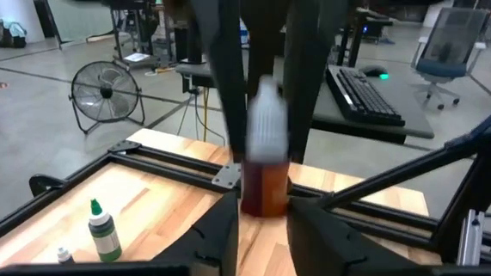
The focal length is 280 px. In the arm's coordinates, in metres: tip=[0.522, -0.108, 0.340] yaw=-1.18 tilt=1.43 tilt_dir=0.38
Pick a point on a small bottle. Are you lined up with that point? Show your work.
Small bottle: pixel (265, 163)
Where the gripper would land if lowered vertically: (265, 205)
Gap right in the image ≈ -0.003 m
Gap up in the image ≈ -0.005 m (measured parallel to the ground, though from here the point appears above the landing spot)
Image right, in the arm's axes = (cos(yaw), sin(yaw)) = (cos(-1.18), sin(-1.18)) = (0.381, -0.925)
Image up, in the arm's axes = (-sin(yaw), cos(yaw)) = (0.925, 0.381)
Move = gap right · image right + gap up · image up = -0.003 · (0.381, -0.925) + (-0.005) · (0.925, 0.381) = (-0.006, 0.001) m
Goal = tip + move = (0.522, -0.108) + (-0.006, 0.001) = (0.516, -0.107) m
Length of the move = √((-0.006)² + 0.001²) = 0.006 m
Lined up (within 0.02 m)? 0.006 < 0.02, so yes
